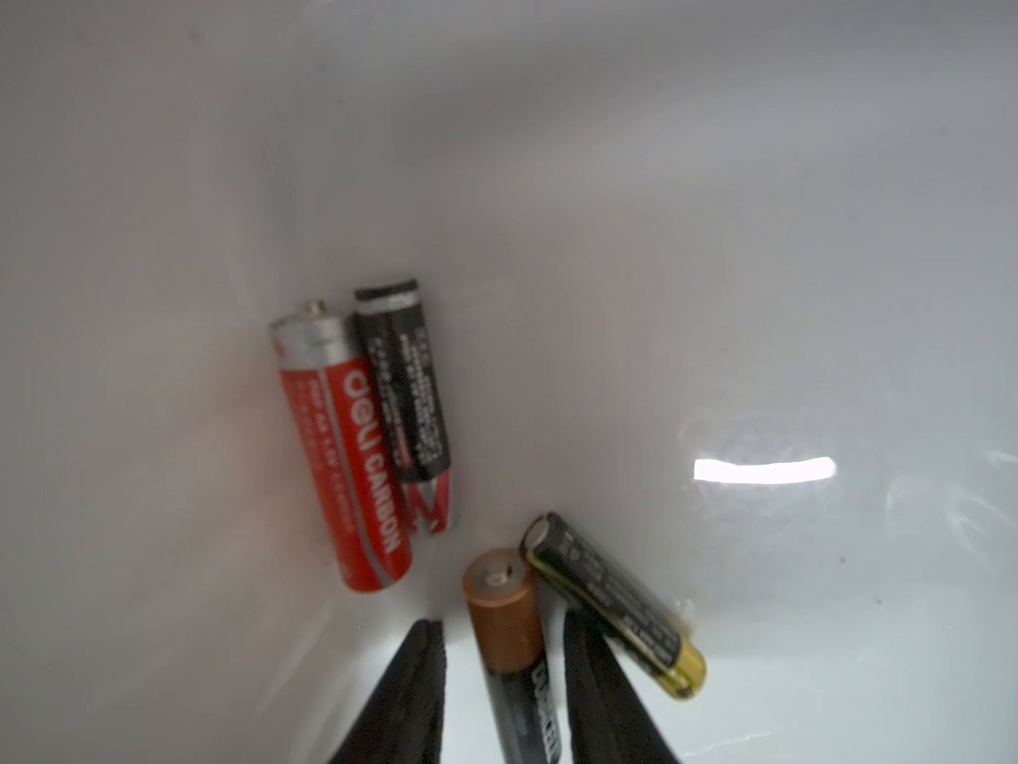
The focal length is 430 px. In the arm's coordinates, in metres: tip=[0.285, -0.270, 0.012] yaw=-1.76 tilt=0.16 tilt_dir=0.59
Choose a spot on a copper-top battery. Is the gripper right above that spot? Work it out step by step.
Copper-top battery: at (504, 615)
Going straight down, the gripper lands at: (507, 641)
Error right in the image ≈ 0.001 m
Error up in the image ≈ 0.018 m
Image right, in the arm's axes = (cos(yaw), sin(yaw)) = (cos(-1.76), sin(-1.76)) = (-0.188, -0.982)
Image up, in the arm's axes = (-sin(yaw), cos(yaw)) = (0.982, -0.188)
Move = error right * image right + error up * image up = 0.001 * (-0.188, -0.982) + 0.018 * (0.982, -0.188) = (0.017, -0.004) m
New position = tip + move = (0.285, -0.270) + (0.017, -0.004) = (0.302, -0.274) m
Distance to move = sqrt(0.017^2 + (-0.004)^2) = 0.017 m
Lined up (within 0.02 m)? 0.017 < 0.02, so yes
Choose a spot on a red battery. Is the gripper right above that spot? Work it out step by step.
Red battery: at (342, 449)
Going straight down, the gripper lands at: (507, 641)
Error right in the image ≈ -0.026 m
Error up in the image ≈ 0.048 m
Image right, in the arm's axes = (cos(yaw), sin(yaw)) = (cos(-1.76), sin(-1.76)) = (-0.188, -0.982)
Image up, in the arm's axes = (-sin(yaw), cos(yaw)) = (0.982, -0.188)
Move = error right * image right + error up * image up = -0.026 * (-0.188, -0.982) + 0.048 * (0.982, -0.188) = (0.052, 0.017) m
New position = tip + move = (0.285, -0.270) + (0.052, 0.017) = (0.337, -0.253) m
Distance to move = sqrt(0.052^2 + 0.017^2) = 0.055 m
Lined up (within 0.02 m)? 0.055 >= 0.02, so no
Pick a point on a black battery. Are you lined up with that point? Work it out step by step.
Black battery: at (409, 396)
Going straight down, the gripper lands at: (507, 641)
Error right in the image ≈ -0.016 m
Error up in the image ≈ 0.056 m
Image right, in the arm's axes = (cos(yaw), sin(yaw)) = (cos(-1.76), sin(-1.76)) = (-0.188, -0.982)
Image up, in the arm's axes = (-sin(yaw), cos(yaw)) = (0.982, -0.188)
Move = error right * image right + error up * image up = -0.016 * (-0.188, -0.982) + 0.056 * (0.982, -0.188) = (0.058, 0.005) m
New position = tip + move = (0.285, -0.270) + (0.058, 0.005) = (0.343, -0.265) m
Distance to move = sqrt(0.058^2 + 0.005^2) = 0.058 m
Lined up (within 0.02 m)? 0.058 >= 0.02, so no
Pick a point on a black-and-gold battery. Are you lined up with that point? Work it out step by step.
Black-and-gold battery: at (617, 608)
Going straight down, the gripper lands at: (507, 641)
Error right in the image ≈ 0.021 m
Error up in the image ≈ 0.018 m
Image right, in the arm's axes = (cos(yaw), sin(yaw)) = (cos(-1.76), sin(-1.76)) = (-0.188, -0.982)
Image up, in the arm's axes = (-sin(yaw), cos(yaw)) = (0.982, -0.188)
Move = error right * image right + error up * image up = 0.021 * (-0.188, -0.982) + 0.018 * (0.982, -0.188) = (0.014, -0.024) m
New position = tip + move = (0.285, -0.270) + (0.014, -0.024) = (0.299, -0.294) m
Distance to move = sqrt(0.014^2 + (-0.024)^2) = 0.028 m
Lined up (within 0.02 m)? 0.028 >= 0.02, so no
